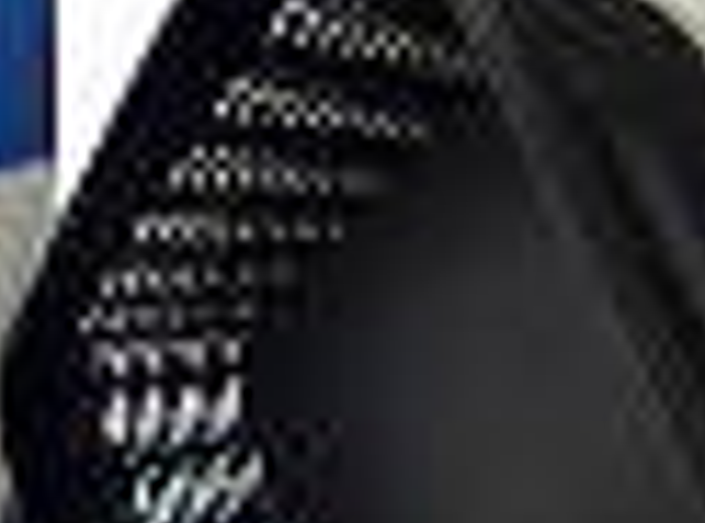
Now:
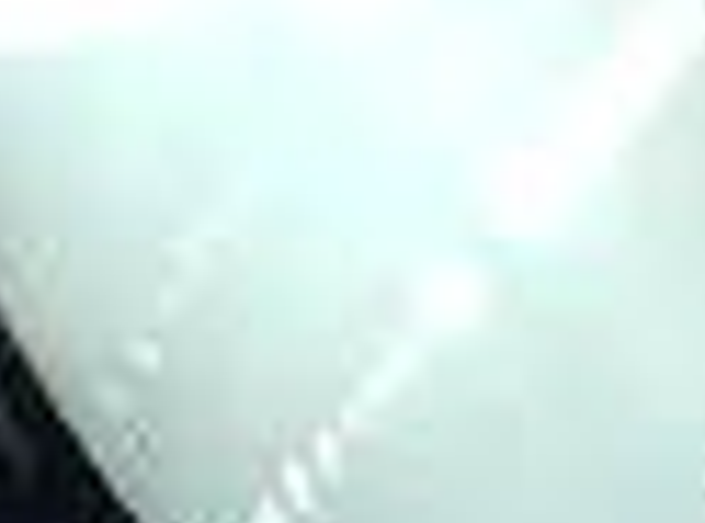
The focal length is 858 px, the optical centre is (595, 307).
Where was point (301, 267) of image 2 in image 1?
out of view
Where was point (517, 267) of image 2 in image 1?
out of view
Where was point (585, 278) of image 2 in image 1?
out of view
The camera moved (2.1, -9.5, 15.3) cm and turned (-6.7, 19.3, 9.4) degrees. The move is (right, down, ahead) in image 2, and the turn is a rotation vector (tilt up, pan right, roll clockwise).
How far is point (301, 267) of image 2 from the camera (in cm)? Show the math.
Match in image 1: out of view, so can't triangulate
Estimated depth ≈ 9.4 cm
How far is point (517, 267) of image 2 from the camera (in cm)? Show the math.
Match in image 1: out of view, so can't triangulate
Estimated depth ≈ 8.7 cm
